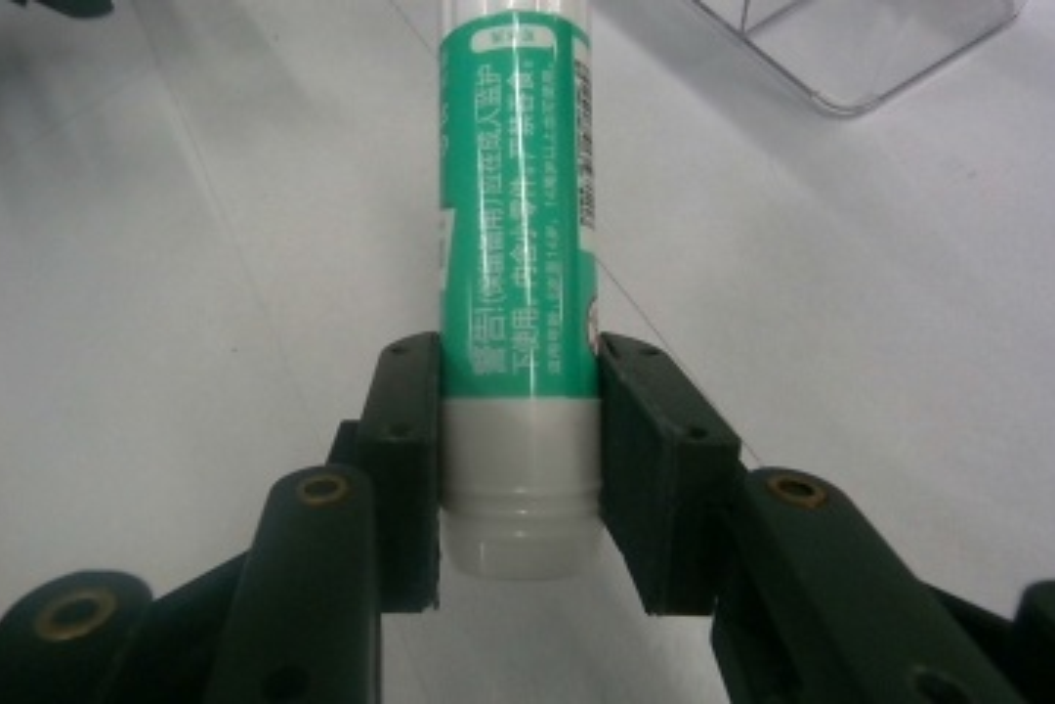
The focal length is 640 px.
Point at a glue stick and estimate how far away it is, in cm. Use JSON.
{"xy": [520, 406], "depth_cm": 7.8}
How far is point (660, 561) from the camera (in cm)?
7.1
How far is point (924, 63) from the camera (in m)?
0.173
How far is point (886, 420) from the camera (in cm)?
14.1
